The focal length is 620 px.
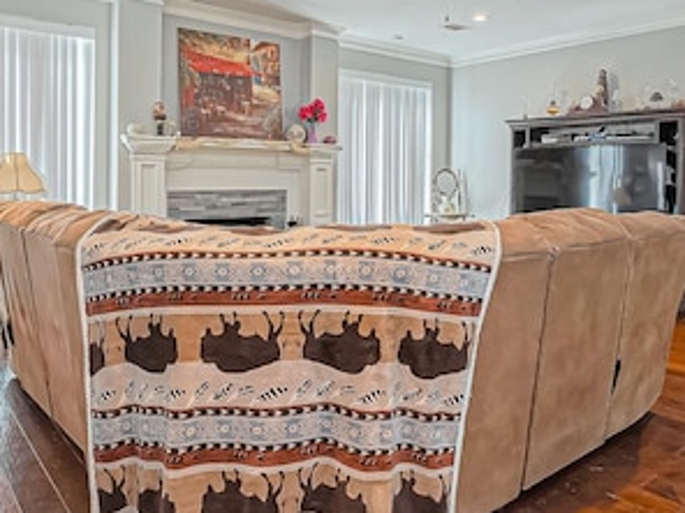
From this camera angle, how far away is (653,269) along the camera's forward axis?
2.50m

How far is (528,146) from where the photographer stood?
6008 millimetres

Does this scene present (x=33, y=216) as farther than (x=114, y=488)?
Yes

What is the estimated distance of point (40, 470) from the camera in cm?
262

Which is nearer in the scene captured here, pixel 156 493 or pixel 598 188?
pixel 156 493

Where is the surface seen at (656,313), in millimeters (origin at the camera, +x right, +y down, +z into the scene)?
(1385, 240, 2664)

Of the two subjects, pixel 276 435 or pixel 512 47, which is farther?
pixel 512 47

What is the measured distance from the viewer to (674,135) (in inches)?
193

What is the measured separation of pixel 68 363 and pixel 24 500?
0.47 meters

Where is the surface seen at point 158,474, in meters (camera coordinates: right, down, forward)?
(-0.50, 0.60, 1.90)

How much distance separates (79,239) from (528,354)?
1.42 m

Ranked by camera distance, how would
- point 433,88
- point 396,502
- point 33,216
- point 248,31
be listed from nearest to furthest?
1. point 396,502
2. point 33,216
3. point 248,31
4. point 433,88

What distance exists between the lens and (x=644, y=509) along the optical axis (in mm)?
2175

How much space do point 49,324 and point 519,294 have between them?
5.84 ft

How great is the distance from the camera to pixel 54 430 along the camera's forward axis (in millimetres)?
2990

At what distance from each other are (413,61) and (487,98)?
95cm

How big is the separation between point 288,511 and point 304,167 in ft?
13.9

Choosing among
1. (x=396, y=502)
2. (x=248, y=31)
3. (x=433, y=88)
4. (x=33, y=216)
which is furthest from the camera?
(x=433, y=88)

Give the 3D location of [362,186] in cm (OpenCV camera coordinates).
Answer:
(24, -80, 673)

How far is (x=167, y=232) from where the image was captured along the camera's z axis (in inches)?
75.1

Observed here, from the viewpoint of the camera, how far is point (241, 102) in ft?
18.0

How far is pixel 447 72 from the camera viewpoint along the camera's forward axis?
7226 millimetres

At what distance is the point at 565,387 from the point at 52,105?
4.20 meters
